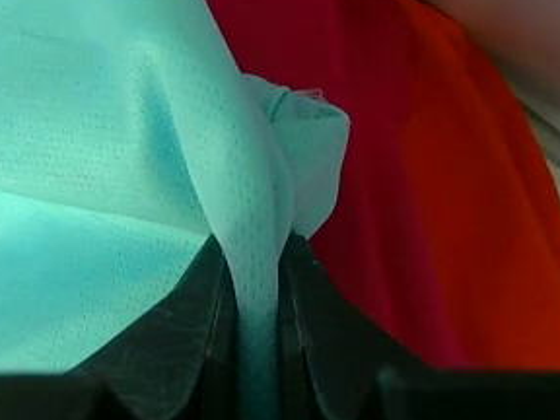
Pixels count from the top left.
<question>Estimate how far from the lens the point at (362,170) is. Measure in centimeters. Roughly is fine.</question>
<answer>21 cm</answer>
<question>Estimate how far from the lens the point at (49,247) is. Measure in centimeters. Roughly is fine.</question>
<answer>18 cm</answer>
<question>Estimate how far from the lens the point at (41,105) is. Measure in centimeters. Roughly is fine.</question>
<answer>17 cm</answer>
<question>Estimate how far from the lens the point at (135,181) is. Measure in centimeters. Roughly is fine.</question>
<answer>16 cm</answer>
